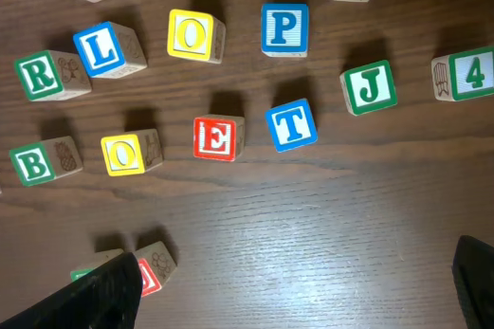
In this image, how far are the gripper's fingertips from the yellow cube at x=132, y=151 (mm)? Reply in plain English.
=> The Euclidean distance from the gripper fingertips to the yellow cube at x=132, y=151 is 177 mm.
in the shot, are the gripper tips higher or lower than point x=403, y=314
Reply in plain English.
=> In the shot, the gripper tips appear higher than point x=403, y=314.
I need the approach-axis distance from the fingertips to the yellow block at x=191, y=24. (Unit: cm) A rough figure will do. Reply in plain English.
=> Moving straight along its axis, the tool tip reaches the level of the yellow block at x=191, y=24 after 15 cm.
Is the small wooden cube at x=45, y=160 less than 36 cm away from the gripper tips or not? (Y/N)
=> Y
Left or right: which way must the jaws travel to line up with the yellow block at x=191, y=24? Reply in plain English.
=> From the hand's current position, the yellow block at x=191, y=24 is to the left.
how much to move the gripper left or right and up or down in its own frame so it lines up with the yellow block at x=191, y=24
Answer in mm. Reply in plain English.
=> To line the gripper up with the yellow block at x=191, y=24 in its own frame, it should move 65 mm left and 69 mm up.
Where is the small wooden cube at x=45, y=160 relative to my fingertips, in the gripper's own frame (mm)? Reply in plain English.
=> In the end effector's frame, the offset from the fingertips to the small wooden cube at x=45, y=160 is 184 mm left, 25 mm down and 137 mm forward.
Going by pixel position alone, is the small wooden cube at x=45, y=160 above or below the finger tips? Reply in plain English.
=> The small wooden cube at x=45, y=160 appears above the finger tips in the image.
